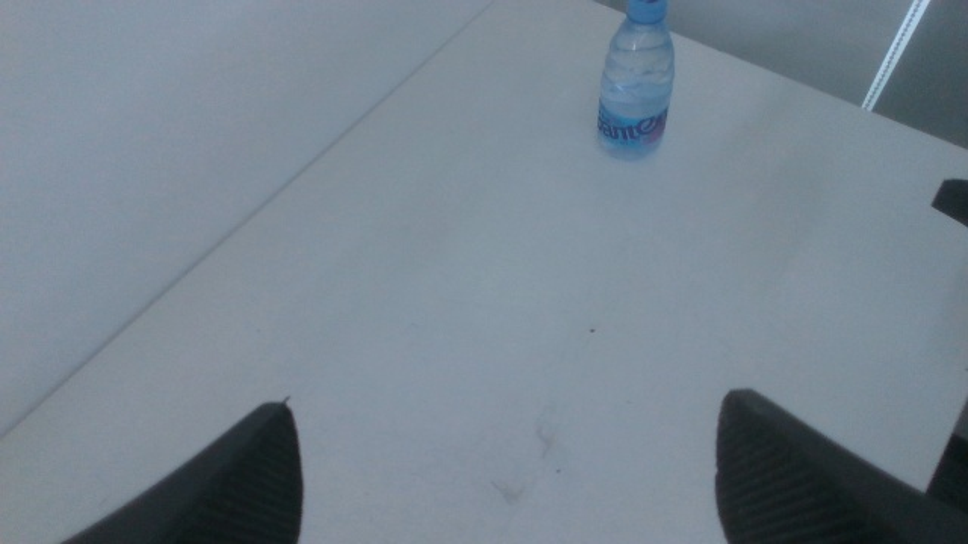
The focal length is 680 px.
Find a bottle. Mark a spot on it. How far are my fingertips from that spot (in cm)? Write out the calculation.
Where the fingertips would meet: at (506, 450), depth ≈ 11.9 cm
Bottle: at (640, 67), depth ≈ 57.4 cm
Forward = object depth − fingertip depth = 57.4 − 11.9 = 45.5 cm
Right of the fingertips ≈ 12.7 cm
Down from the fingertips ≈ -20.3 cm
Total distance = √(forward² + right² + down²) = √(45.5² + 12.7² + (-20.3)²) = 51.4 cm
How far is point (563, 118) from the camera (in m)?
0.729
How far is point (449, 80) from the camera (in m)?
0.790
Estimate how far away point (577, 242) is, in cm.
64.3
